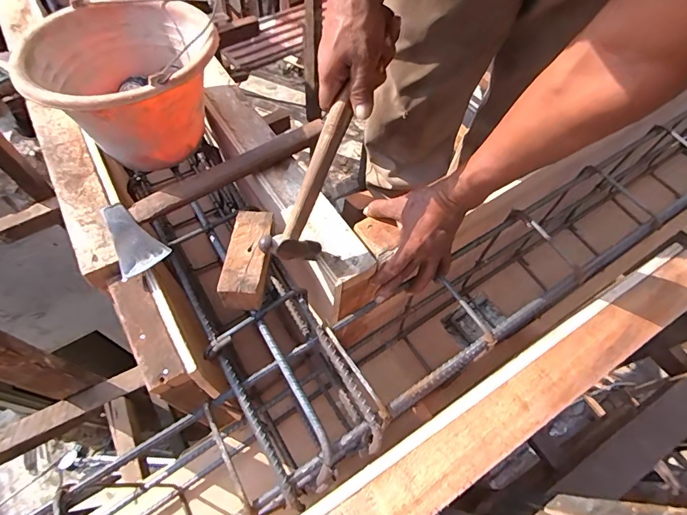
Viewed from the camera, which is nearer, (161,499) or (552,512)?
(552,512)

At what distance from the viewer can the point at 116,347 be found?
204.4 centimetres

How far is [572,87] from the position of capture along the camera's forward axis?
33.0 cm

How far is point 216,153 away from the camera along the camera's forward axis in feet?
2.141

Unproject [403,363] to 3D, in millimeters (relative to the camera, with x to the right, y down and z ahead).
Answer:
(126, 226, 850)

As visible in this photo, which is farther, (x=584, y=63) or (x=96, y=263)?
(x=96, y=263)

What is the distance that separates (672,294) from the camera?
54.1cm

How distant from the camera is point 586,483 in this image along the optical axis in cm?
74.3

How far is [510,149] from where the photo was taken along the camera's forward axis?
0.402 metres

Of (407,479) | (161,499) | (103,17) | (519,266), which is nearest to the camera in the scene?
(407,479)

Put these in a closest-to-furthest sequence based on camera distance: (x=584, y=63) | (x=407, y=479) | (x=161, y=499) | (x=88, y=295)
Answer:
(x=584, y=63) → (x=407, y=479) → (x=161, y=499) → (x=88, y=295)

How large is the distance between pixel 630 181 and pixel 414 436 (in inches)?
42.86

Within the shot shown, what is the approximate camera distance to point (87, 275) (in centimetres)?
47.1

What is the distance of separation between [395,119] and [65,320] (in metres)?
1.886

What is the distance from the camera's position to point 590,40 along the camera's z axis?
1.010 feet

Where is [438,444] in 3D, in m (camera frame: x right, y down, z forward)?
(0.102, 0.202, 0.435)

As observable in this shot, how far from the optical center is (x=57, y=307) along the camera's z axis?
1709 millimetres

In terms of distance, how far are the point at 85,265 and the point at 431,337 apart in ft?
2.278

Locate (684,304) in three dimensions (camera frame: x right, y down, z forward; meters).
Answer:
(0.441, 0.061, 0.535)

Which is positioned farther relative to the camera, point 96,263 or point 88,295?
point 88,295

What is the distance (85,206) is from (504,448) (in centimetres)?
59.3

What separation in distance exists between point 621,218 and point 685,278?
0.540m

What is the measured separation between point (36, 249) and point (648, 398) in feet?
6.110
